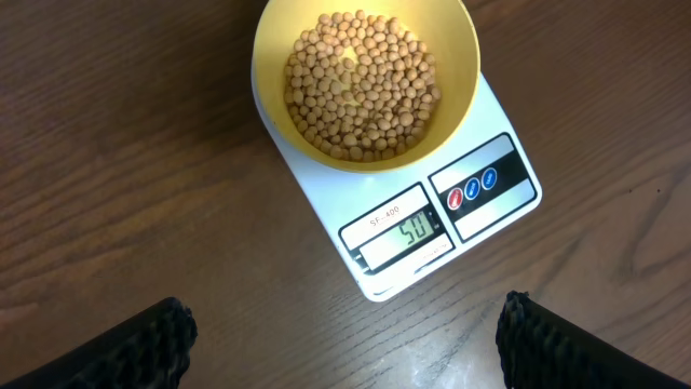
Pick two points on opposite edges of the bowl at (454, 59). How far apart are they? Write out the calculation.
Real size ~ 11.8 cm
Edge pixels: (257, 86), (476, 86)
Size in pixels = 476 - 257 = 219 px
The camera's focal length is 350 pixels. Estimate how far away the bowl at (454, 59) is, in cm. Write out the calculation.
Distance from the camera = focal length * real size / size in pixels = 350 * 11.8 / 219 = 18.9 cm
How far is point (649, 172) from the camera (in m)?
0.280
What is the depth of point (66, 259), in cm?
24.8
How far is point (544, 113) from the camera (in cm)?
27.5
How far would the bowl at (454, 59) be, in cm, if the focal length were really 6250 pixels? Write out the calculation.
Distance from the camera = focal length * real size / size in pixels = 6250 * 11.8 / 219 = 336.8 cm
